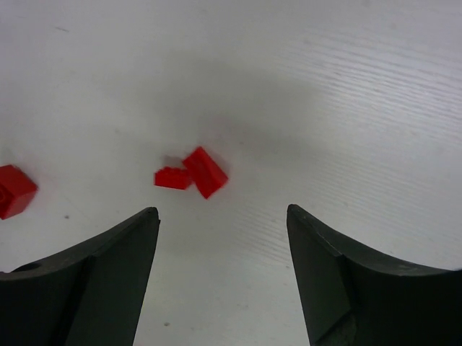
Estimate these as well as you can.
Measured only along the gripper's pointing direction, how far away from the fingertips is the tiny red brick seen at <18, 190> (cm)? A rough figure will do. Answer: That'd be 6 centimeters.
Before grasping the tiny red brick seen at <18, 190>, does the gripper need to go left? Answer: yes
